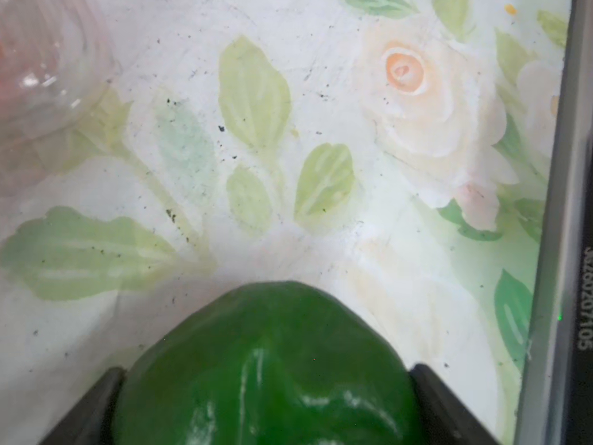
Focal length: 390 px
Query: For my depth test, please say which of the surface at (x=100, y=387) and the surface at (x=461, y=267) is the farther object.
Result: surface at (x=461, y=267)
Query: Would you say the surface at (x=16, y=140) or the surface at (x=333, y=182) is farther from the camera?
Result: surface at (x=333, y=182)
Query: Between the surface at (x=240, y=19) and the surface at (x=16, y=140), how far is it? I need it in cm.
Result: 10.1
